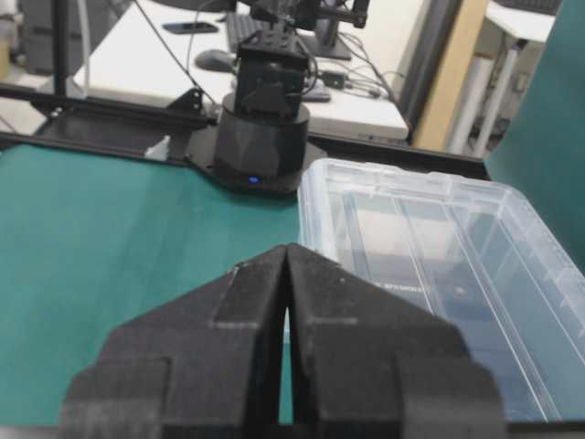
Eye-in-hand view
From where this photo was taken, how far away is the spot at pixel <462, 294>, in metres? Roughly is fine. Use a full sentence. The z-distance from the camera to the spot at pixel <462, 294> is 0.46 m.
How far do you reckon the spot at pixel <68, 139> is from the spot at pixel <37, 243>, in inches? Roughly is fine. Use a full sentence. The Euclidean distance from the spot at pixel <68, 139> to the spot at pixel <37, 243> measures 7 in.
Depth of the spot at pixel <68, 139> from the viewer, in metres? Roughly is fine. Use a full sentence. The z-distance from the camera to the spot at pixel <68, 139> is 0.66 m.
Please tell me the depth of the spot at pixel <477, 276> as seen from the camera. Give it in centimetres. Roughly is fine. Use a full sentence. The distance from the camera to the spot at pixel <477, 276> is 49 cm.
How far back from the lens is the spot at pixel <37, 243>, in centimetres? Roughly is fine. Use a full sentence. From where the picture was taken, the spot at pixel <37, 243> is about 52 cm away.
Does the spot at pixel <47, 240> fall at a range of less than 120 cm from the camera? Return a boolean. true
